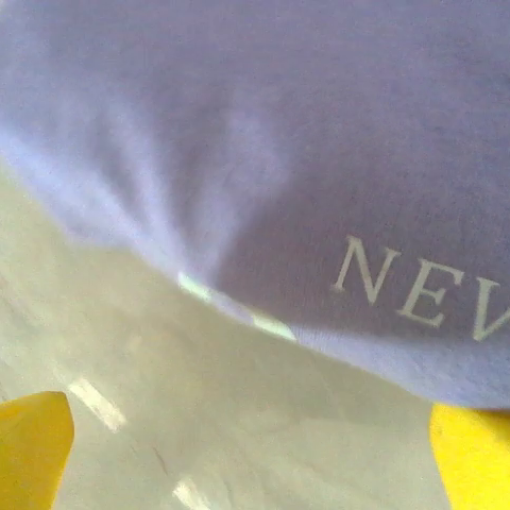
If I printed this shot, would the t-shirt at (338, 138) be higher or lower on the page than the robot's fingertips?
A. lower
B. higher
B

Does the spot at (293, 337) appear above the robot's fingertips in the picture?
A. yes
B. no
A

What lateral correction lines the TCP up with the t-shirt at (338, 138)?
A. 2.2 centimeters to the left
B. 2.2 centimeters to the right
B

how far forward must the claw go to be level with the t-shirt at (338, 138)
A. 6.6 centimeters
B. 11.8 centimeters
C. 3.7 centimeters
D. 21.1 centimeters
C

